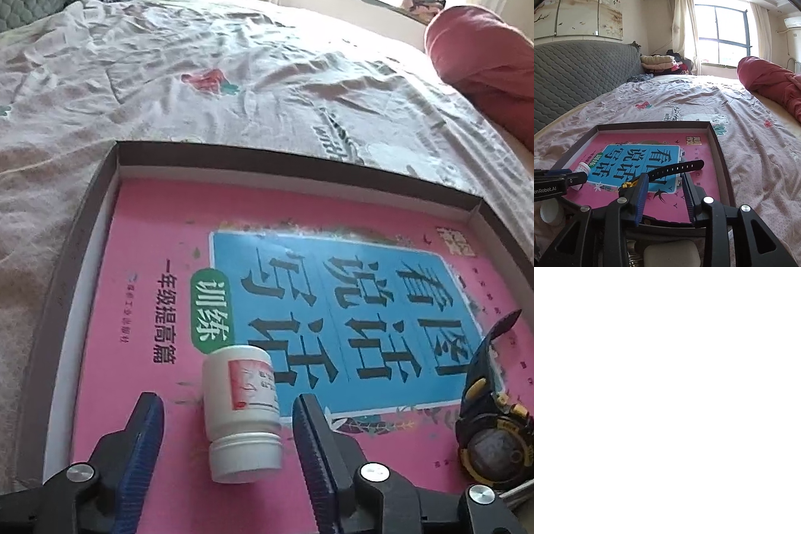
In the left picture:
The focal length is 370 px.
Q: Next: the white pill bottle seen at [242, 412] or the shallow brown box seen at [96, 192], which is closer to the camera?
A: Going with the white pill bottle.
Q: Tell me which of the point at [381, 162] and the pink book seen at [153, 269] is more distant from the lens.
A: The more distant is the point at [381, 162].
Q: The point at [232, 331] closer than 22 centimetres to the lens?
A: Yes.
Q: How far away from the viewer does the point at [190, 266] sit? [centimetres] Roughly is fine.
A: Looks like 19 centimetres.
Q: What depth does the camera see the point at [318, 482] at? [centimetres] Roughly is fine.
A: The camera is 8 centimetres from the point at [318, 482].
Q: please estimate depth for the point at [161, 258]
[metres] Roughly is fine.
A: About 0.19 metres from the camera.
